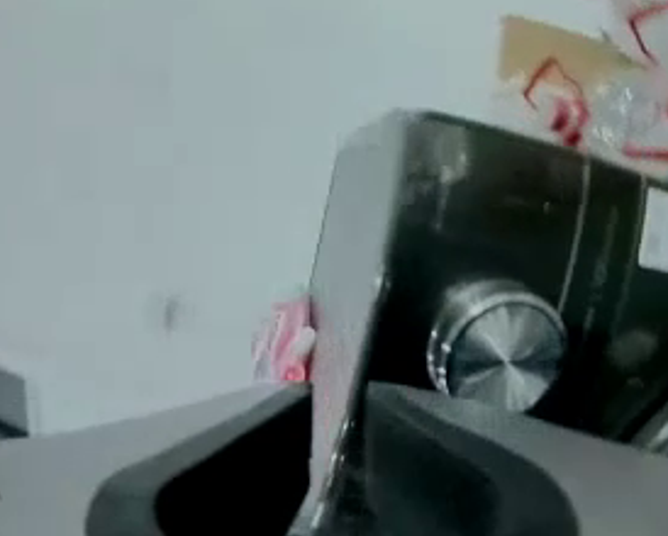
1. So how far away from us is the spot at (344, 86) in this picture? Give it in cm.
Approx. 82.3 cm
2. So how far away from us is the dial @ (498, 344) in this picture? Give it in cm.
Approx. 15.0 cm
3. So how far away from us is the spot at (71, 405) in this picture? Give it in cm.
Approx. 146.5 cm
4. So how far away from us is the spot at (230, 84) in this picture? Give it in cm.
Approx. 80.8 cm
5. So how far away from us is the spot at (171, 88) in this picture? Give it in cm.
Approx. 80.2 cm
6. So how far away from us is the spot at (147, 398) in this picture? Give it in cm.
Approx. 105.8 cm
